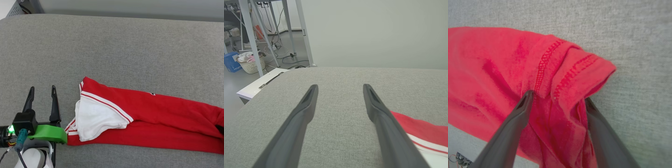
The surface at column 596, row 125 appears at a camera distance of 7.6 cm.
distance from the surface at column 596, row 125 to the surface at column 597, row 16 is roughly 7.9 cm
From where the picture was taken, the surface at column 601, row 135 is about 7.0 cm away.
